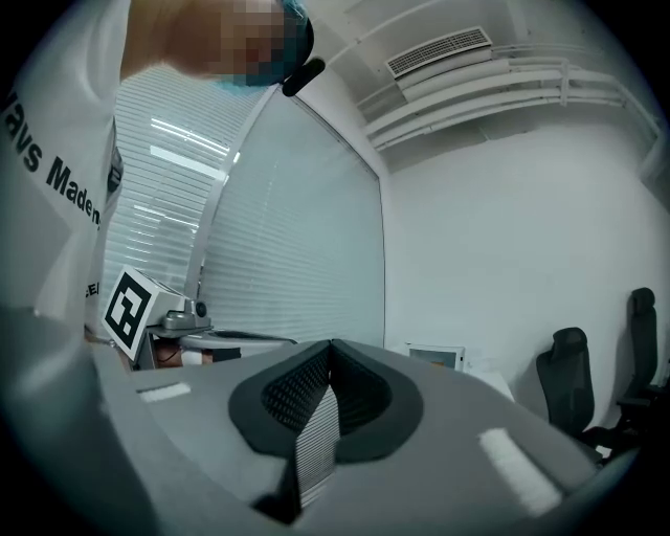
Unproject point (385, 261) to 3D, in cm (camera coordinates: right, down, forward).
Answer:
(41.4, -4.1, 127.0)

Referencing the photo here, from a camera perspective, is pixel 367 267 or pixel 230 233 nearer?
pixel 230 233

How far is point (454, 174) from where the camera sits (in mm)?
1194

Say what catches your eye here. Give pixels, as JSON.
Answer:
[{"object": "microwave", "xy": [433, 358]}]

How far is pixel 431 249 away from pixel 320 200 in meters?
1.069

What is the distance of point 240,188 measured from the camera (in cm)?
48.9

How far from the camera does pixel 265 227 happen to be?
21.96 inches

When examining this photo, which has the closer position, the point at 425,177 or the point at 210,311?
the point at 210,311

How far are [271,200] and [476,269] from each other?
145.6 cm

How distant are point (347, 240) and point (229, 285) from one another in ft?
2.174

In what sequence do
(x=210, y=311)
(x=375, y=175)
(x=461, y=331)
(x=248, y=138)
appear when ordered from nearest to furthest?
(x=210, y=311), (x=248, y=138), (x=461, y=331), (x=375, y=175)

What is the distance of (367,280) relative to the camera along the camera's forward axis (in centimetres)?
104.5

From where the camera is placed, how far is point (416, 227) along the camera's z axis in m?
1.409

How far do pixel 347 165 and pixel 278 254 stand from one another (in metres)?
0.845

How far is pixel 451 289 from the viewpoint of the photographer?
1.109 m

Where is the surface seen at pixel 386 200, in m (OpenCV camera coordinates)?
(0.503, -0.645, 1.447)

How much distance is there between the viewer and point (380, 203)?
1.327 metres

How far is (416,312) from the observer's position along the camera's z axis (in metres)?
1.268
